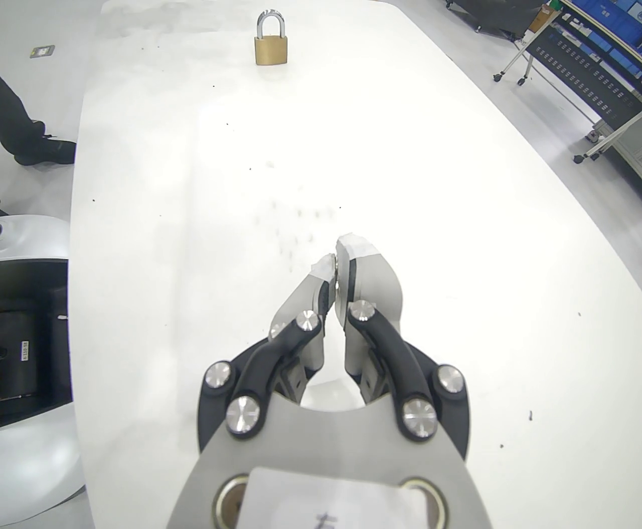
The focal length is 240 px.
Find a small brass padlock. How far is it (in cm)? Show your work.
Location: (271, 48)
Opposite edges: (255, 37), (286, 37)
Size in the image = 286 - 255 = 31 px
True size: about 4.2 cm
Depth = focal length * true size / size in the image = 240 * 4.2 / 31 = 32.5 cm
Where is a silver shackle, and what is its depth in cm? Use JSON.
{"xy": [259, 30], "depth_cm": 29.9}
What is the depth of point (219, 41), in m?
0.33
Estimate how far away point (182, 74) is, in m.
0.29
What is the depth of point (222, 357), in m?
0.16
